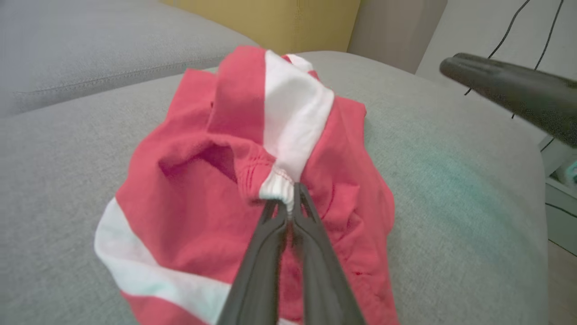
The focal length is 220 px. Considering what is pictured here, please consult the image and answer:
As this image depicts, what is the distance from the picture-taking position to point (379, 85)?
0.350m

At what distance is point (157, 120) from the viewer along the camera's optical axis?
0.201m

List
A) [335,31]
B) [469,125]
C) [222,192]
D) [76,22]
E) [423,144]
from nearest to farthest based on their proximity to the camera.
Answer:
[222,192] < [423,144] < [469,125] < [76,22] < [335,31]

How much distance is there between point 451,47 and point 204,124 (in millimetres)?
987

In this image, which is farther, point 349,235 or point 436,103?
point 436,103

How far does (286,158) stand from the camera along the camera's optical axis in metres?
0.108

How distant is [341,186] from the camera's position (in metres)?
0.113

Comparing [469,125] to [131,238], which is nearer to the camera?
[131,238]

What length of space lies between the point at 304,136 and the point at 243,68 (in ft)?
0.159

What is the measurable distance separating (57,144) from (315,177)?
21.0 cm

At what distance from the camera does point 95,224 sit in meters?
0.122

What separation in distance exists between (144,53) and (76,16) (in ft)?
1.006

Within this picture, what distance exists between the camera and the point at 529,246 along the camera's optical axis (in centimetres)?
17.9

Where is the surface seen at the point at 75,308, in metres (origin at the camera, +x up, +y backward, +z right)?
(-0.062, -0.094, -0.097)

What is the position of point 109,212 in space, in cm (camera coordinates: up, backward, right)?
(-2.0, -10.8, -9.0)

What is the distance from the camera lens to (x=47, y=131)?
18.0 cm

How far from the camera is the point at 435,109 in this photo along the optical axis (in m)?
0.321

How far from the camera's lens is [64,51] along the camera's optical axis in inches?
14.88

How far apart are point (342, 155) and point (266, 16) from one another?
0.663 meters

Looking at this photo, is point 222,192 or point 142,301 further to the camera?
point 222,192

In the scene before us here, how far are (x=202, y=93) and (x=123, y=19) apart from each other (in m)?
0.584

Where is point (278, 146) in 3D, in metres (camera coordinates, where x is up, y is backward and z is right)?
(0.013, -0.111, -0.005)

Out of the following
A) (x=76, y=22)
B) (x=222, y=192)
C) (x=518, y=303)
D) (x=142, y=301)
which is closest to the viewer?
(x=142, y=301)
